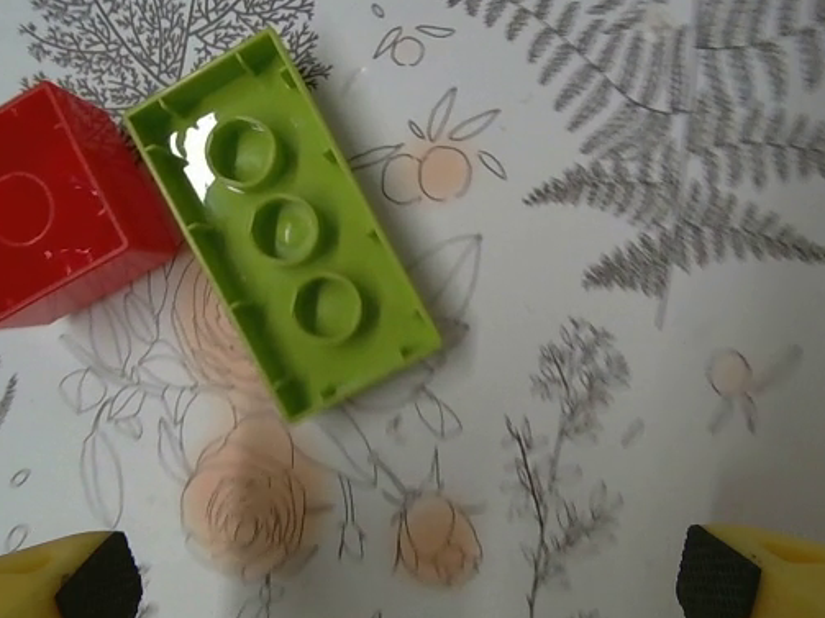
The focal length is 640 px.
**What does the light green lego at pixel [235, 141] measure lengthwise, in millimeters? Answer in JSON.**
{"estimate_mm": 63}

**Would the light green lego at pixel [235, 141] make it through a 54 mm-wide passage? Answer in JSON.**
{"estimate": true}

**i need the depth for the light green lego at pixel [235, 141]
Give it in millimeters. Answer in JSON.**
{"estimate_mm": 117}

